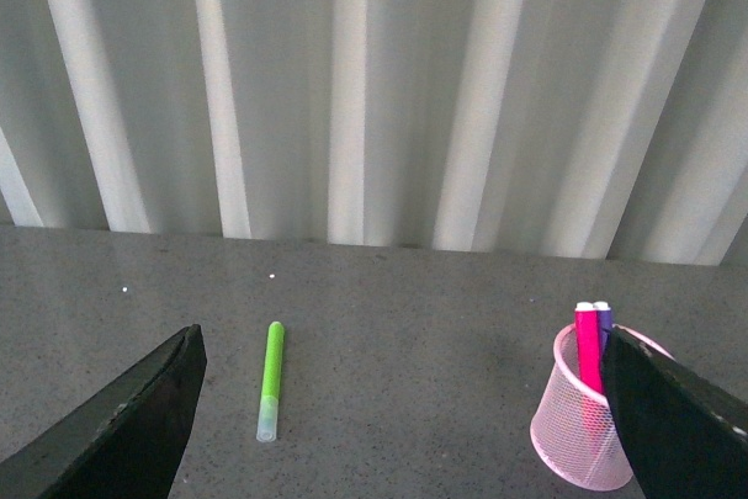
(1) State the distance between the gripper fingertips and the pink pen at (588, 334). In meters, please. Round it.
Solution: 0.29m from the fingertips.
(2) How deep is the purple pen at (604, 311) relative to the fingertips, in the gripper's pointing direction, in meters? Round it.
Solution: That'd be 0.19m.
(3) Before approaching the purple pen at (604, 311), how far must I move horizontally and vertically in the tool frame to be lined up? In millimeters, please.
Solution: The gripper should go 166mm to the right and 142mm down.
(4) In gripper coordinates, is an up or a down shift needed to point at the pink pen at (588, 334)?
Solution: To aim directly at the pink pen at (588, 334), the end effector must shift, in its own frame, down.
